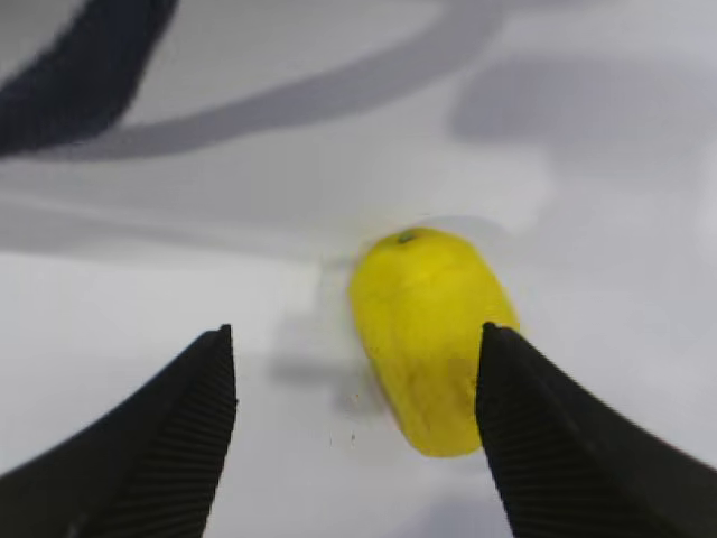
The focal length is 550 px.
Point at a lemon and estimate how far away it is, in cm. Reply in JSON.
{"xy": [424, 291], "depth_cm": 14.5}
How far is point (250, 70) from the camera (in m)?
0.17
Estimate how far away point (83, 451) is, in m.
0.07
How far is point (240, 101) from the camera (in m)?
0.17
